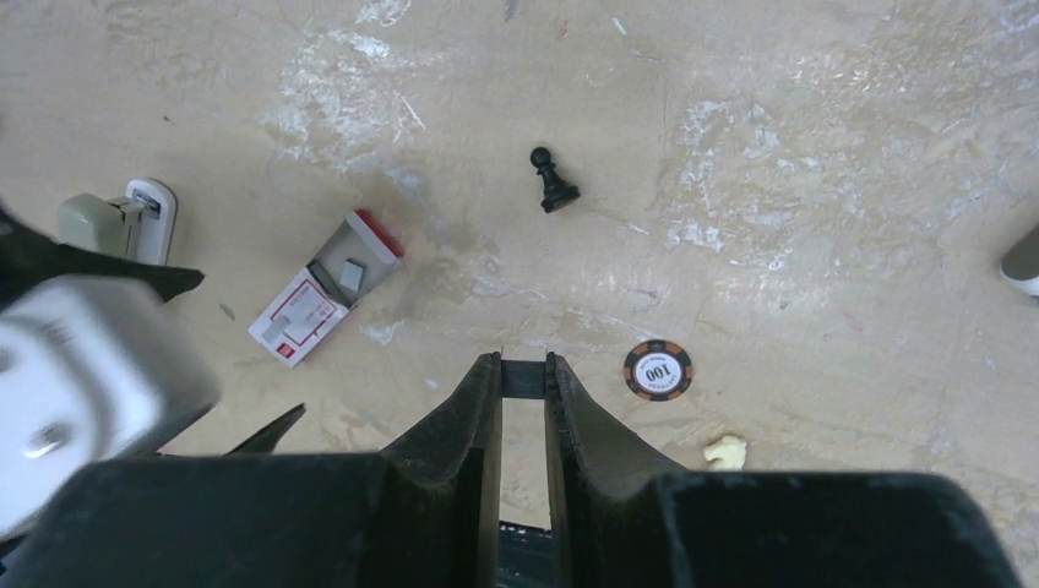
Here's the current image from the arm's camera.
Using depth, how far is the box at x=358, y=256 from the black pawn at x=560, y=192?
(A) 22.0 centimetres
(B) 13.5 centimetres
B
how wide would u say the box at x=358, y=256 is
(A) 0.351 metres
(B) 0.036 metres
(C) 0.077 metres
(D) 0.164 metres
B
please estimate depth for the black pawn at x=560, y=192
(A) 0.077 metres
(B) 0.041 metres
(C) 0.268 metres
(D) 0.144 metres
C
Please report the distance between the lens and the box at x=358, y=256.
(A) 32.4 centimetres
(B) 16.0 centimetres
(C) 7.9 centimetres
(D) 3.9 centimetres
A
